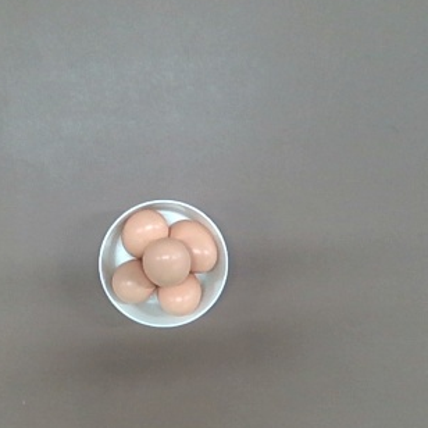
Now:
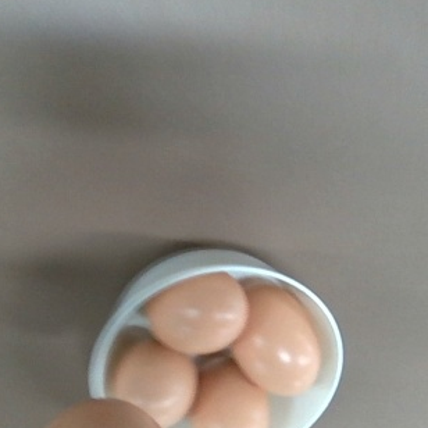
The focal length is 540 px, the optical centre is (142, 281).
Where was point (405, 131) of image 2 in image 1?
[231, 129]
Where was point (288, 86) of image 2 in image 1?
[166, 122]
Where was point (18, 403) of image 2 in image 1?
[70, 324]
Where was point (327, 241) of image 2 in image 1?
[212, 194]
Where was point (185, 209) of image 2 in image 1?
[133, 192]
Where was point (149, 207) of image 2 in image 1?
[115, 194]
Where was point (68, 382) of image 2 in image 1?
[95, 306]
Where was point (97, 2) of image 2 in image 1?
[71, 106]
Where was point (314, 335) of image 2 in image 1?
[208, 234]
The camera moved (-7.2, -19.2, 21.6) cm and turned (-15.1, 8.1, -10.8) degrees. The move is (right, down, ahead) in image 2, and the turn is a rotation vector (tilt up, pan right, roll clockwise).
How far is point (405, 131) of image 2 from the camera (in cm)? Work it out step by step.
Same point in image 1: (231, 129)
Lens distortion: small
Corrected for the turn = (231, 129) rotated by (15.1, -8.1, 10.8) degrees = (203, -21)
Shift in x = 203 - 405 = -202 px
Pixels from centre = 203 - 142 = 61 px
Depth = (focal length * move right - pixels from centre * move ahead) / shift = (540 * (-7.2) - 61 * 21.6) / (-202) = (-3888 - 1317.6) / (-202) = -5205.6 / (-202) = 25.8 cm
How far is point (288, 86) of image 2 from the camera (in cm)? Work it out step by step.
Same point in image 1: (166, 122)
Lens distortion: small
Corrected for the turn = (166, 122) rotated by (15.1, -8.1, 10.8) degrees = (135, -48)
Shift in x = 135 - 288 = -153 px
Pixels from centre = 135 - 142 = -7 px
Depth = (focal length * move right - pixels from centre * move ahead) / shift = (540 * (-7.2) - (-7) * 21.6) / (-153) = (-3888 - (-151.2)) / (-153) = -3736.8 / (-153) = 24.4 cm
